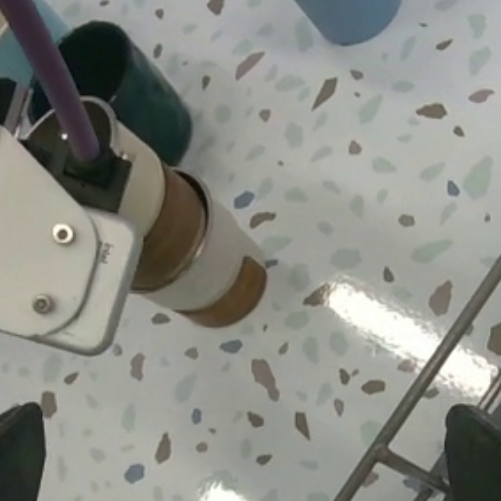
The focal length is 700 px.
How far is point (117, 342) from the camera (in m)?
0.491
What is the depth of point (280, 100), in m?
0.487
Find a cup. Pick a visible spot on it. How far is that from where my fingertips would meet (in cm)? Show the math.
Where the fingertips would meet: pixel (242, 422), depth ≈ 14.9 cm
Cup: pixel (147, 98), depth ≈ 45.9 cm
Ahead = object depth - fingertip depth = 45.9 - 14.9 = 31.0 cm
Right of the fingertips ≈ -6.6 cm
Down from the fingertips ≈ -17.7 cm
Total distance = √(ahead² + right² + down²) = √(31.0² + (-6.6)² + (-17.7)²) = 36.3 cm
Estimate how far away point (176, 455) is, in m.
0.443
